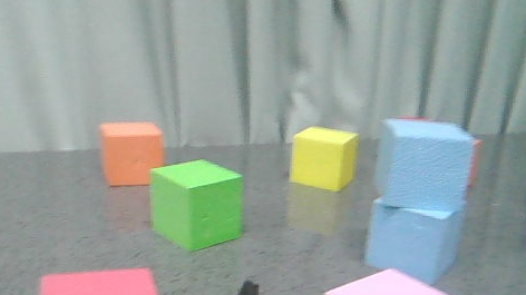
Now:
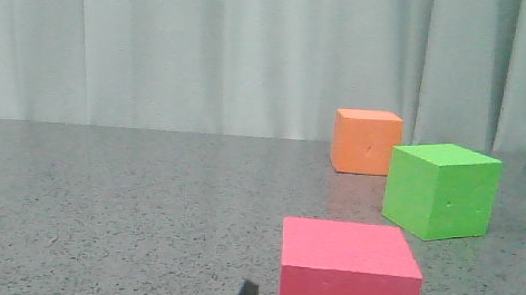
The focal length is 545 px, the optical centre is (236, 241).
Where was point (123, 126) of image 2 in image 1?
out of view
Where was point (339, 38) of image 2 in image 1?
[93, 50]
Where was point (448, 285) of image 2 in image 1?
out of view
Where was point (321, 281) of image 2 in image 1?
out of view
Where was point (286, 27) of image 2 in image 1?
[37, 40]
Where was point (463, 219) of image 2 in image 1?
[218, 228]
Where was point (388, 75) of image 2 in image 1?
[147, 82]
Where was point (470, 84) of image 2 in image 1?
[221, 87]
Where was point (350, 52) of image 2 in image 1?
[107, 63]
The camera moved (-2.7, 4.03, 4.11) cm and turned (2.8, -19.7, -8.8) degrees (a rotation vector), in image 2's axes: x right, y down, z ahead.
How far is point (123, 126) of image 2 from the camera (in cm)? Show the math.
Match in image 1: out of view, so can't triangulate
Depth by eye ~ 75.7 cm
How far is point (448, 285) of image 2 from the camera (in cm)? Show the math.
Match in image 1: out of view, so can't triangulate
Depth by eye ~ 36.2 cm
